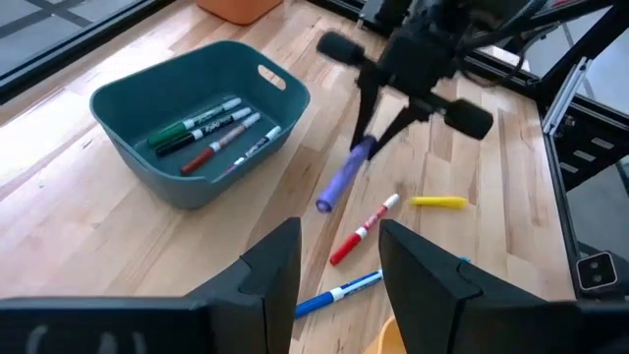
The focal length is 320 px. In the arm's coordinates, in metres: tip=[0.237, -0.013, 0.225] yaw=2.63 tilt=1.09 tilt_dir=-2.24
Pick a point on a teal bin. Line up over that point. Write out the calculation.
Teal bin: at (147, 147)
Going straight down, the gripper lands: below the picture
Offset right in the picture ≈ -0.152 m
Offset up in the picture ≈ 0.210 m
Picture right, in the arm's axes = (cos(yaw), sin(yaw)) = (cos(2.63), sin(2.63)) = (-0.872, 0.490)
Picture up, in the arm's axes = (-sin(yaw), cos(yaw)) = (-0.490, -0.872)
Move = offset right × picture right + offset up × picture up = -0.152 × (-0.872, 0.490) + 0.210 × (-0.490, -0.872) = (0.030, -0.258) m
Goal = tip + move = (0.237, -0.013) + (0.030, -0.258) = (0.267, -0.271) m
Distance to move = √(0.030² + (-0.258)²) = 0.260 m
Lined up already (within 0.02 m)? 0.260 ≥ 0.02, so no
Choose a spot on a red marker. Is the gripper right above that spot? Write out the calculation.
Red marker: at (362, 228)
Going straight down, the gripper lands: below the picture
Offset right in the picture ≈ 0.105 m
Offset up in the picture ≈ 0.144 m
Picture right, in the arm's axes = (cos(yaw), sin(yaw)) = (cos(2.63), sin(2.63)) = (-0.872, 0.490)
Picture up, in the arm's axes = (-sin(yaw), cos(yaw)) = (-0.490, -0.872)
Move = offset right × picture right + offset up × picture up = 0.105 × (-0.872, 0.490) + 0.144 × (-0.490, -0.872) = (-0.162, -0.074) m
Goal = tip + move = (0.237, -0.013) + (-0.162, -0.074) = (0.075, -0.087) m
Distance to move = √((-0.162)² + (-0.074)²) = 0.178 m
Lined up (within 0.02 m)? 0.178 ≥ 0.02, so no
